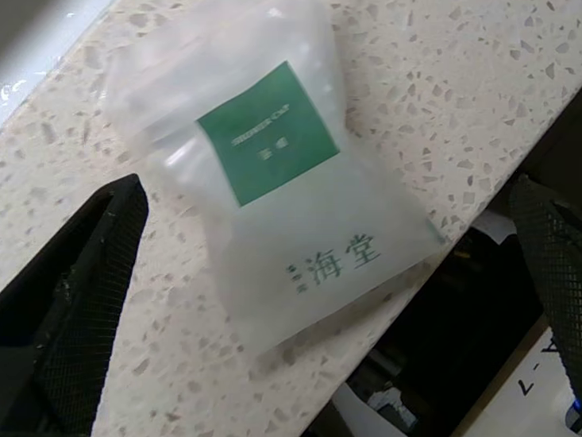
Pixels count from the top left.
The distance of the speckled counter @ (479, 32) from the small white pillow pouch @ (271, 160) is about eight centimetres.
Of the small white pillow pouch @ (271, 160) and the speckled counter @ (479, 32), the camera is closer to the small white pillow pouch.
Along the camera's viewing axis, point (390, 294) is seventeen centimetres out.
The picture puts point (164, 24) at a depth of fifteen centimetres.
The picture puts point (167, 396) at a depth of sixteen centimetres.
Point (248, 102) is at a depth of fourteen centimetres.
